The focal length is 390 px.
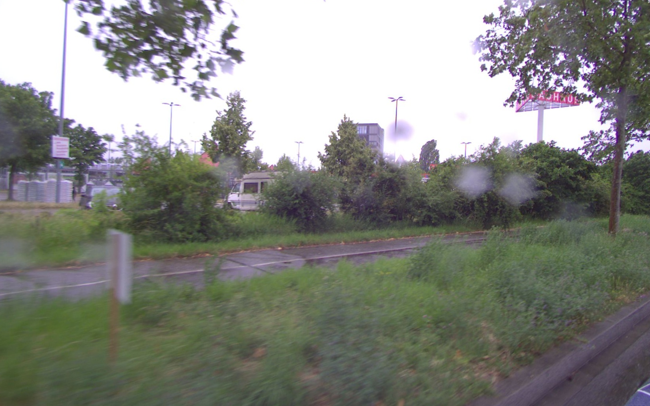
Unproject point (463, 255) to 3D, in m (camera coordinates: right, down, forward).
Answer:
(2.55, 0.93, 7.13)

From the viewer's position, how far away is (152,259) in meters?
8.52

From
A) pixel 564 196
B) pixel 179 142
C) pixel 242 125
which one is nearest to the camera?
pixel 179 142

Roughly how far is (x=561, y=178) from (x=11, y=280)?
85.6 ft

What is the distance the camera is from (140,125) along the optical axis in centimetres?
1108

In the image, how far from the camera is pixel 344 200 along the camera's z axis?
16.0m

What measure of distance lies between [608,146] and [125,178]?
26067 mm

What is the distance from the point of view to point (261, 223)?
12.1 m

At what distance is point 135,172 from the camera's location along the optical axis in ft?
35.3

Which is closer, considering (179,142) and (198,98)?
(198,98)

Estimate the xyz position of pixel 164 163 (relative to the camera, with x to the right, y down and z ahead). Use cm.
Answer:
(-422, -100, 1041)

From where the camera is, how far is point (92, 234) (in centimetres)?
932

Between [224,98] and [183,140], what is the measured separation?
6.49 metres

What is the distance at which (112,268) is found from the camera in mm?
7485

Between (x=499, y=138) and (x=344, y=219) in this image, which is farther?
(x=499, y=138)

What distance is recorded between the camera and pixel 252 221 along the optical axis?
1196 centimetres

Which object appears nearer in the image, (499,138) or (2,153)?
(499,138)

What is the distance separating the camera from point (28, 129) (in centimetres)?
2420

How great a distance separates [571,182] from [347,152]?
1463 cm

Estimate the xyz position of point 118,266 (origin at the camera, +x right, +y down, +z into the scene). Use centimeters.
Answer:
(-394, 117, 760)

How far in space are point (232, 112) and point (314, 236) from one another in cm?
1057

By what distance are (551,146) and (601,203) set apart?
9334mm

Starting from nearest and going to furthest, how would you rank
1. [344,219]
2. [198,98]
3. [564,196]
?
[198,98], [344,219], [564,196]
